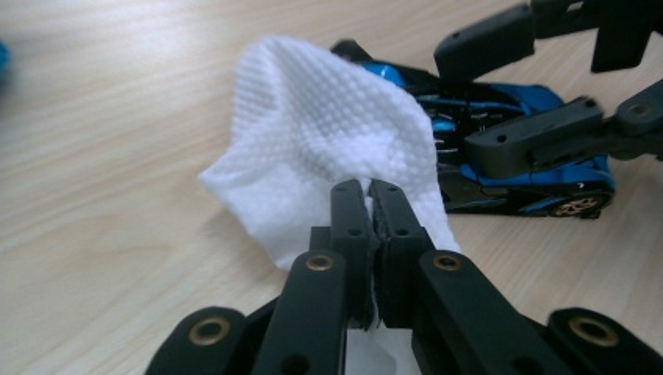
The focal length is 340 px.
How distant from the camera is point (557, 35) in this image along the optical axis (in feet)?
0.470

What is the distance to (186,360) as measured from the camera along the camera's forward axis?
4.4 cm

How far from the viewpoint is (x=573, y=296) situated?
0.451 ft

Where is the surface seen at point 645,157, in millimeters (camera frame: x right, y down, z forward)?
(188, -18, 200)

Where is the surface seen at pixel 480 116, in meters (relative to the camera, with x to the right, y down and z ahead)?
(0.059, -0.027, 0.131)

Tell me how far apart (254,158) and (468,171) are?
0.262ft

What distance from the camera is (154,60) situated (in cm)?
15.7

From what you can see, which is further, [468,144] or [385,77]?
[385,77]

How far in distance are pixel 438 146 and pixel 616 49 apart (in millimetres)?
94

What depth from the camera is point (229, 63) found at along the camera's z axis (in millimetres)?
166

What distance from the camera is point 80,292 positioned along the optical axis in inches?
3.98

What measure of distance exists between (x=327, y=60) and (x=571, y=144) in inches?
3.21

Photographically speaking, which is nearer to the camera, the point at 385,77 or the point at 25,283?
the point at 25,283

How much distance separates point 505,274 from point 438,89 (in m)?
0.080

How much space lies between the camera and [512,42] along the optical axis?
0.140 metres

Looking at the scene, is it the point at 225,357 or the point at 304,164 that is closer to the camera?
the point at 225,357

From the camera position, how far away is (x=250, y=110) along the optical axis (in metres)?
0.110

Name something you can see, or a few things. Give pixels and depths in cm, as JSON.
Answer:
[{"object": "white wipe", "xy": [329, 141], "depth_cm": 10.0}]
